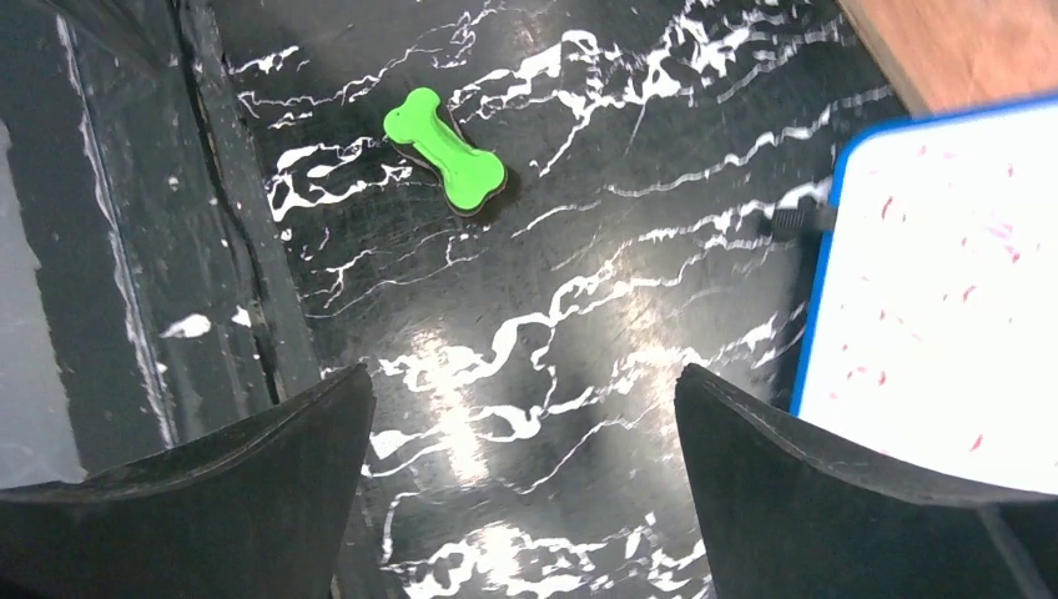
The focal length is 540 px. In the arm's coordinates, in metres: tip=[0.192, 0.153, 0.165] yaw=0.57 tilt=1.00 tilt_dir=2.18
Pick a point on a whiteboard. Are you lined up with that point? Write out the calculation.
Whiteboard: at (927, 374)
Where the gripper would land if lowered straight down: (529, 370)
Offset right in the image: about 0.173 m
Offset up in the image: about -0.004 m
Image right, in the arm's axes = (cos(yaw), sin(yaw)) = (cos(0.57), sin(0.57)) = (0.842, 0.540)
Image up, in the arm's axes = (-sin(yaw), cos(yaw)) = (-0.540, 0.842)
Move = offset right * image right + offset up * image up = 0.173 * (0.842, 0.540) + (-0.004) * (-0.540, 0.842) = (0.148, 0.090) m
Target = tip + move = (0.192, 0.153) + (0.148, 0.090) = (0.340, 0.243) m
Distance to move = sqrt(0.148^2 + 0.090^2) = 0.173 m
Lined up (within 0.02 m)? 0.173 >= 0.02, so no
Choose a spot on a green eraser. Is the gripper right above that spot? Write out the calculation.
Green eraser: at (468, 167)
Where the gripper would land if lowered straight down: (529, 370)
Offset right in the image: about -0.031 m
Offset up in the image: about 0.109 m
Image right, in the arm's axes = (cos(yaw), sin(yaw)) = (cos(0.57), sin(0.57)) = (0.842, 0.540)
Image up, in the arm's axes = (-sin(yaw), cos(yaw)) = (-0.540, 0.842)
Move = offset right * image right + offset up * image up = -0.031 * (0.842, 0.540) + 0.109 * (-0.540, 0.842) = (-0.085, 0.075) m
Target = tip + move = (0.192, 0.153) + (-0.085, 0.075) = (0.107, 0.228) m
Distance to move = sqrt((-0.085)^2 + 0.075^2) = 0.113 m
Lined up (within 0.02 m)? 0.113 >= 0.02, so no
